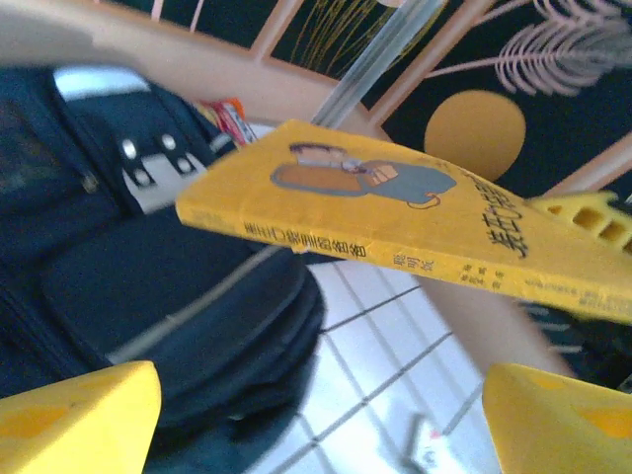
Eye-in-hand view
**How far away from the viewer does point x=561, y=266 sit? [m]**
Approximately 0.151m.

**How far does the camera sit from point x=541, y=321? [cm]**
Approximately 66.7cm.

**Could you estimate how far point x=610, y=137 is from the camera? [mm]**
Approximately 593mm.

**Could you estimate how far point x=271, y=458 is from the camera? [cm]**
Approximately 37.4cm.

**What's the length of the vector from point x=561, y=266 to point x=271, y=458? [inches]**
Approximately 13.0in.

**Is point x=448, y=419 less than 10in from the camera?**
No.

